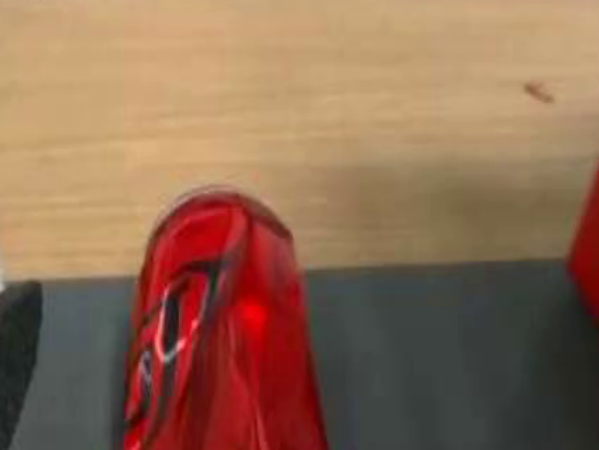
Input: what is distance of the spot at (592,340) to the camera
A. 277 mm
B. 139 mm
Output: A
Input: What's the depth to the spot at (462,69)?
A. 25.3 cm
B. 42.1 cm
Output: B
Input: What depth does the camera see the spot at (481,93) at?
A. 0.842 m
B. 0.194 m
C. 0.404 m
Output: C
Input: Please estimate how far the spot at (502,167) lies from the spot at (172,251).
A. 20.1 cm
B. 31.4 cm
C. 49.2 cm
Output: A
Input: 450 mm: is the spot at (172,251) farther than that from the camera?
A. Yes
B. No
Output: B
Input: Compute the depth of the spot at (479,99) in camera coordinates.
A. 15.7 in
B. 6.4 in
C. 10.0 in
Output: A
